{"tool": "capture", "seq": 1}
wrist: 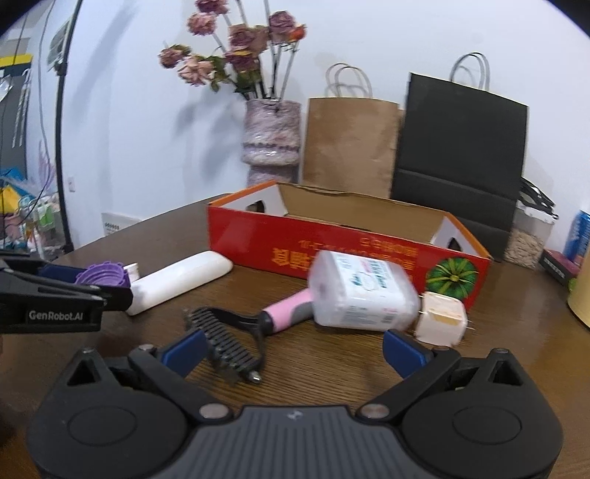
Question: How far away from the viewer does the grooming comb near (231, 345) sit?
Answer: Approx. 18.2 cm

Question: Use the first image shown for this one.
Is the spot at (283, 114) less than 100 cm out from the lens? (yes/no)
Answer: Yes

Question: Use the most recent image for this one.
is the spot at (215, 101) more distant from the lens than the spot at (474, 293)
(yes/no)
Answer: Yes

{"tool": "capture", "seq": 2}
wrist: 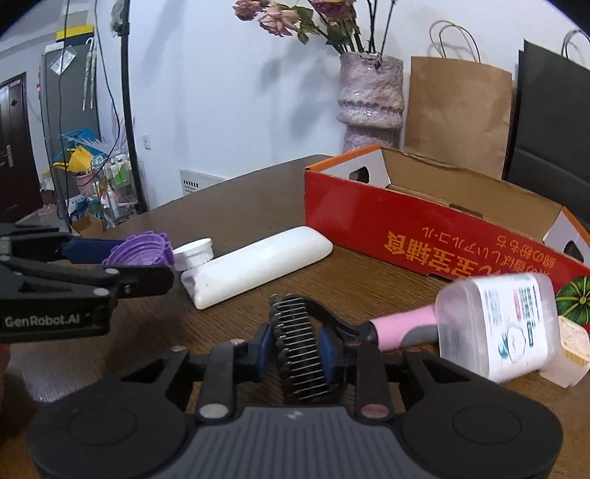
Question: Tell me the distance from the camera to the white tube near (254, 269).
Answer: Approx. 21.7 cm

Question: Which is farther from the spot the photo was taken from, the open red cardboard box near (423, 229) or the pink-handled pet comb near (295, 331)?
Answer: The open red cardboard box

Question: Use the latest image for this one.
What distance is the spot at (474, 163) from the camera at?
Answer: Approx. 38.5 cm

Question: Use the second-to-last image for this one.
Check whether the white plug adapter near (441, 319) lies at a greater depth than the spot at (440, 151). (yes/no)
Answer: No

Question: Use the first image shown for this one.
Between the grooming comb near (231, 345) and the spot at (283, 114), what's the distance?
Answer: Approx. 49.5 cm

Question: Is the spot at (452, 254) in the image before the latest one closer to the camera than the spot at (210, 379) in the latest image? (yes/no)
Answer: No

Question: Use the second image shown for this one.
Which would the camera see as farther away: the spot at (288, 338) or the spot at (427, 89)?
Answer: The spot at (427, 89)

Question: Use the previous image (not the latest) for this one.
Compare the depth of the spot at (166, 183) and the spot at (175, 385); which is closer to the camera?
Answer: The spot at (175, 385)

